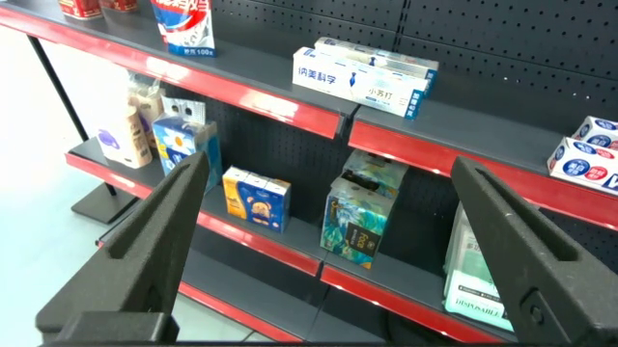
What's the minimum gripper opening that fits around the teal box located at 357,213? about 13.1 centimetres
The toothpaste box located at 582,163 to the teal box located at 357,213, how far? about 36.9 centimetres
